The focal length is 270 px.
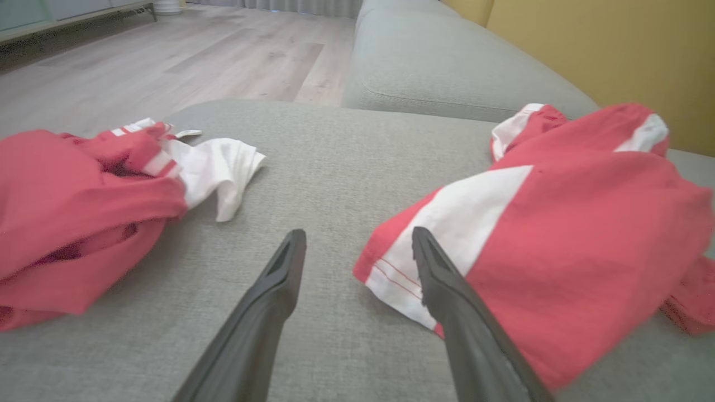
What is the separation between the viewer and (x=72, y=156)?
0.473ft

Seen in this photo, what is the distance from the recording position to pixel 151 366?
0.402ft

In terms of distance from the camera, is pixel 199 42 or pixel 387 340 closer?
pixel 387 340

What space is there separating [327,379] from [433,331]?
0.190ft

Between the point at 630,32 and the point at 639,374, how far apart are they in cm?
77.3

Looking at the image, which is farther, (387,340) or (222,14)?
(222,14)

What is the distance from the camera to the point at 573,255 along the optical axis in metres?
0.13

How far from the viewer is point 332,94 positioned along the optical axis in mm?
1326

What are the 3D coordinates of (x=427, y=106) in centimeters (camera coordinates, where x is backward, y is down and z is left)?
(-50.4, -19.7, -13.0)

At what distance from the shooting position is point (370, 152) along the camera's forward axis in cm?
25.9

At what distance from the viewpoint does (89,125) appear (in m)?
0.94

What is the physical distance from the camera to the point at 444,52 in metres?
0.63

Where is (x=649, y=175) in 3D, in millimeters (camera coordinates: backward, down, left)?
(-151, -22, -170)

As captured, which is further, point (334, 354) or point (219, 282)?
point (219, 282)

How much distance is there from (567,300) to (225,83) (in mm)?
1564

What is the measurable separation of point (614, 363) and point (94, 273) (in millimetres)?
260

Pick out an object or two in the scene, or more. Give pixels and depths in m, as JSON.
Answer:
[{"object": "shorts", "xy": [559, 223], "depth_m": 0.139}]

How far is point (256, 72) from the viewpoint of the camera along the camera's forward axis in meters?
1.47
